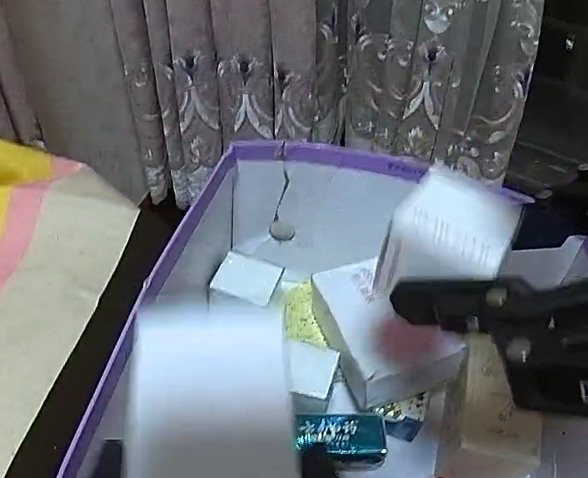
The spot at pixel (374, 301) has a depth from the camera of 306 millimetres.
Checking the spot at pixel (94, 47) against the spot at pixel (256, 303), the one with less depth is the spot at pixel (256, 303).
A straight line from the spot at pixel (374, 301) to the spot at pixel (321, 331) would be 38 millimetres long.
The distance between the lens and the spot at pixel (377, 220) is 341 millimetres.
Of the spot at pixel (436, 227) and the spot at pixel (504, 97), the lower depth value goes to the spot at pixel (436, 227).
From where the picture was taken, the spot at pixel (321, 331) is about 316 millimetres away.
